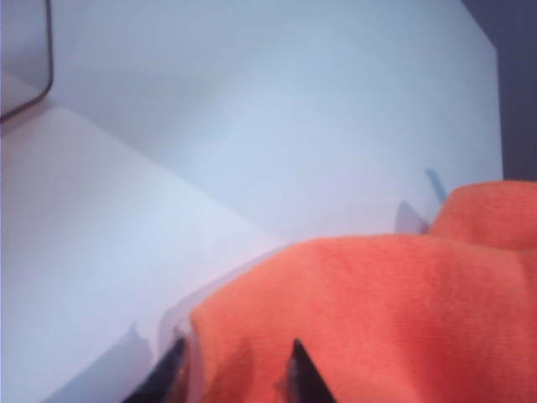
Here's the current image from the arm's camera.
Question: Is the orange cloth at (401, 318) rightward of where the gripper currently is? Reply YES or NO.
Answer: YES

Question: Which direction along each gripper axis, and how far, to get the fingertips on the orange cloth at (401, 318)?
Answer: right by 6.1 cm, down by 4.0 cm, forward by 5.1 cm

